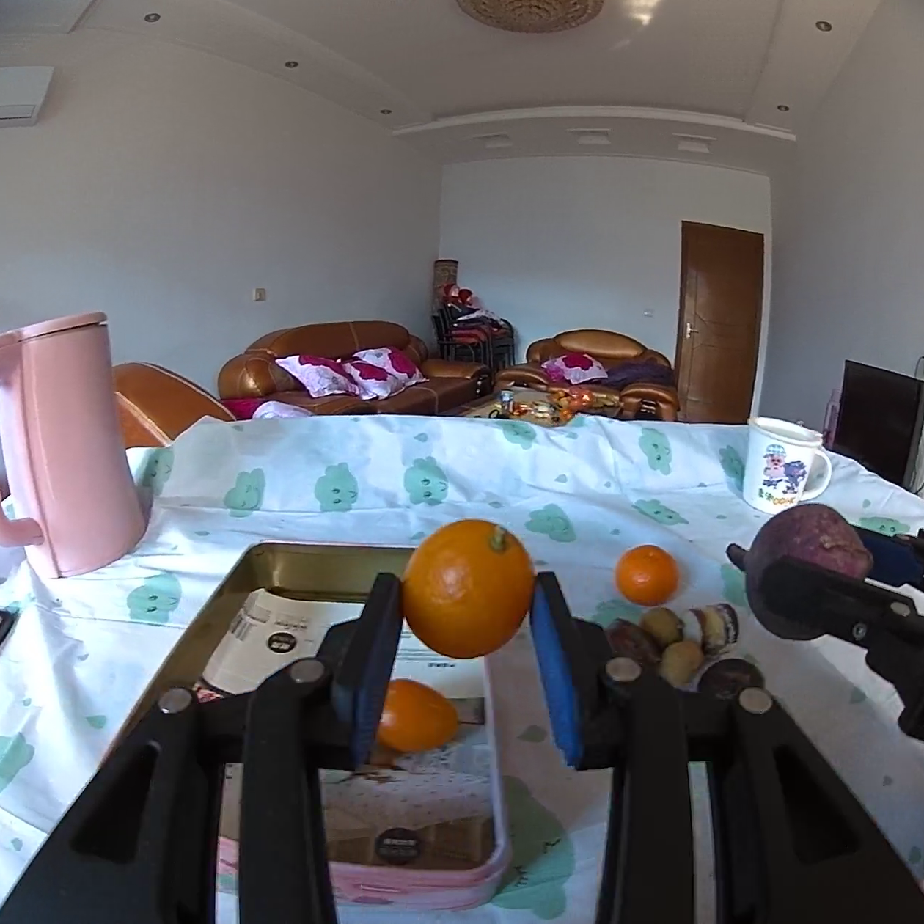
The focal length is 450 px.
Moving the large orange at x=468, y=584 over to the dark round fruit at x=814, y=534 requires a horizontal shift in the frame to the right.
Pushing the large orange at x=468, y=584 to the printed white mug at x=785, y=452 moves it, in depth from the camera, farther
In the photo, the large orange at x=468, y=584 appears, relative to the pink kettle at x=89, y=501, more to the right.
from the camera's view, the pink kettle at x=89, y=501 is, relative to the printed white mug at x=785, y=452, on the left.
Pushing the pink kettle at x=89, y=501 to the dark round fruit at x=814, y=534 moves it, in depth from the camera, closer
